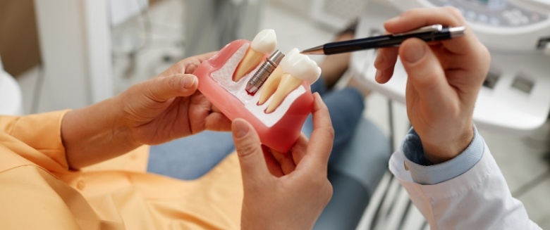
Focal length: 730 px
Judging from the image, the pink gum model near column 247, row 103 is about 11.0 cm long.
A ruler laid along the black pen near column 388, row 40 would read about 13.4 cm.
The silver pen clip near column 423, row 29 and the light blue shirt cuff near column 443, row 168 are 14.8 cm apart.
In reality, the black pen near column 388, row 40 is 0.9 cm wide.
